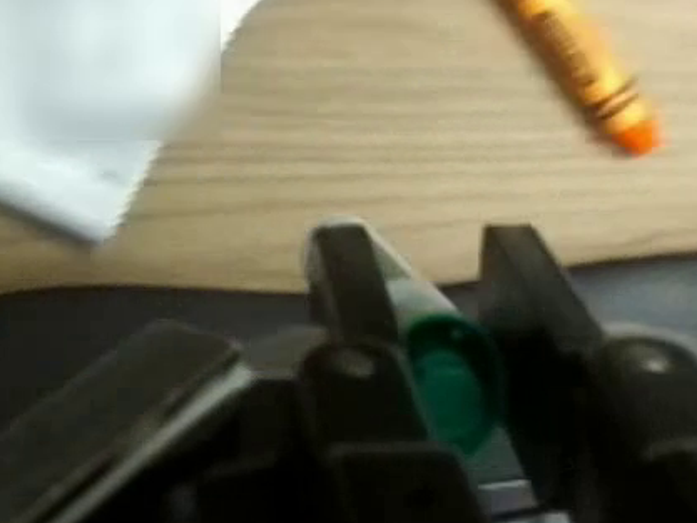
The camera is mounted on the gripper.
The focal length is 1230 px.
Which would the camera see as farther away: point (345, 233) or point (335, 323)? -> point (345, 233)
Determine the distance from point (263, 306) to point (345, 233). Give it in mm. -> around 230 millimetres
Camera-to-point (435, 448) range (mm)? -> around 109 millimetres
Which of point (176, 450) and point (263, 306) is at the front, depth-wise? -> point (176, 450)
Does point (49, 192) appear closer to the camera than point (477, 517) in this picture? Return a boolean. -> false
